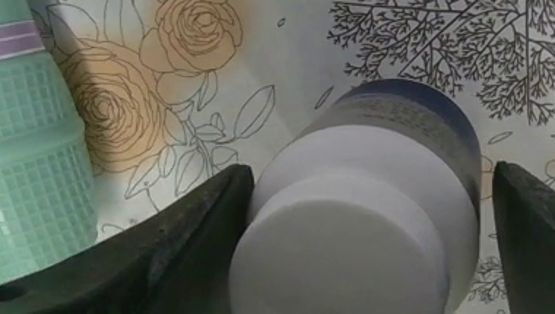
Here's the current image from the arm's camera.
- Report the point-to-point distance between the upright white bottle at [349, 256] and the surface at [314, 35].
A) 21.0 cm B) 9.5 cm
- B
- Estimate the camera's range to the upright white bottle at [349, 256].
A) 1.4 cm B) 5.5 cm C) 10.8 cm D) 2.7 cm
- C
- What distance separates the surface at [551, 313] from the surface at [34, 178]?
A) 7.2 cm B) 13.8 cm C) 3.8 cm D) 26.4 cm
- B
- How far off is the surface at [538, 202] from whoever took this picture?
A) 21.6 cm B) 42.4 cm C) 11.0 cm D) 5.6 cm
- C
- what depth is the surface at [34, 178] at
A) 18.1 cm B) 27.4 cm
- A
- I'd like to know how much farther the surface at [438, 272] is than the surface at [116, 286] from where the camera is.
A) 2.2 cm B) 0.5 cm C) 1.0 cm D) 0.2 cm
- A
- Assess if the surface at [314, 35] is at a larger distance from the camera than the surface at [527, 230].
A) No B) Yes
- B
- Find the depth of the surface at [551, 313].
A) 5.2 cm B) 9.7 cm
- B
